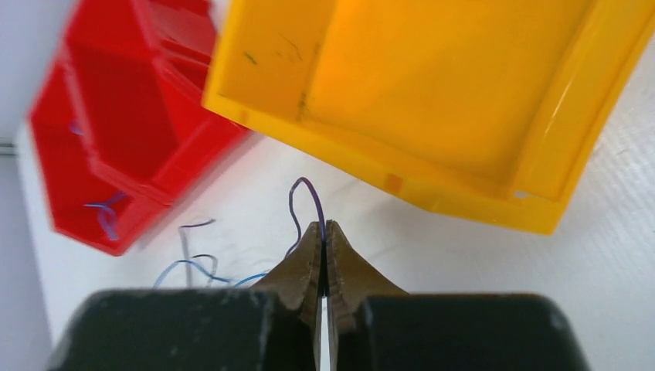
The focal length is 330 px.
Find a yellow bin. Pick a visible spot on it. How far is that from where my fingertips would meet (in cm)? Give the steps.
Where the fingertips would meet: at (320, 225), depth ≈ 14.9 cm
Yellow bin: at (446, 96), depth ≈ 18.9 cm
Forward = object depth − fingertip depth = 18.9 − 14.9 = 4.0 cm
Right of the fingertips ≈ 7.2 cm
Down from the fingertips ≈ -6.9 cm
Straight-line distance = √(forward² + right² + down²) = √(4.0² + 7.2² + (-6.9)²) = 10.7 cm
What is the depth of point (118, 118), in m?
0.299
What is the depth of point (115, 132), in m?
0.290
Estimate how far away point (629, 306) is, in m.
0.146
